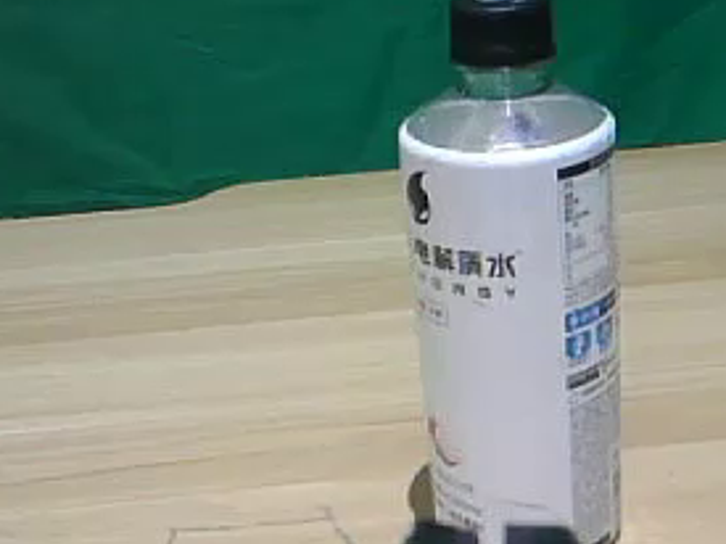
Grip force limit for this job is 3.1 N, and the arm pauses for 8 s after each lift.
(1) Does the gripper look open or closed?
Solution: At least slightly open
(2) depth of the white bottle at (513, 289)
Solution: 38.0 cm
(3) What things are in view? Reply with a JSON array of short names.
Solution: ["bottle", "wooden surface", "green cloth", "gripper tips"]
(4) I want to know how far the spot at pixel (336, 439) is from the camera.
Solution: 52.1 cm
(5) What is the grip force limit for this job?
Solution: 3.1 N
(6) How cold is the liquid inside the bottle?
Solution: Can't tell from the photo
